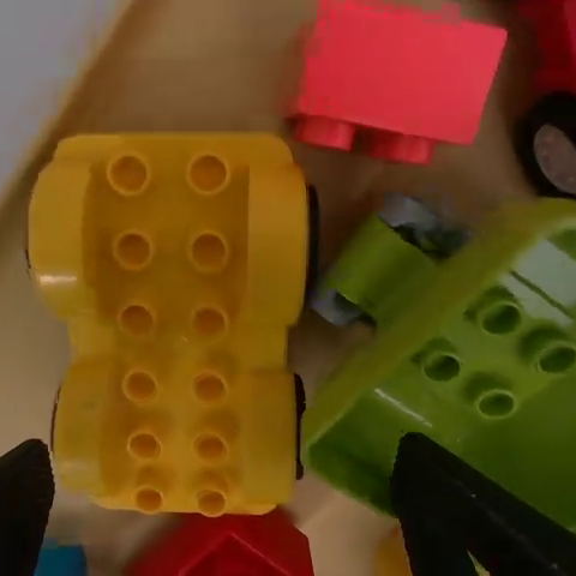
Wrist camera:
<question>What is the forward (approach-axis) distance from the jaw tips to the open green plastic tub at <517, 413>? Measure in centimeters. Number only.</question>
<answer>0.8</answer>
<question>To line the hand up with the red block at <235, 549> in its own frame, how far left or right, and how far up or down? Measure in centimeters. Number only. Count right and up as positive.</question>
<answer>(0.4, -4.9)</answer>
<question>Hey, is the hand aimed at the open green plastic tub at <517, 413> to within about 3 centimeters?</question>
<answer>no</answer>
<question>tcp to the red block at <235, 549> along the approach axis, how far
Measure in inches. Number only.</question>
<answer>0.6</answer>
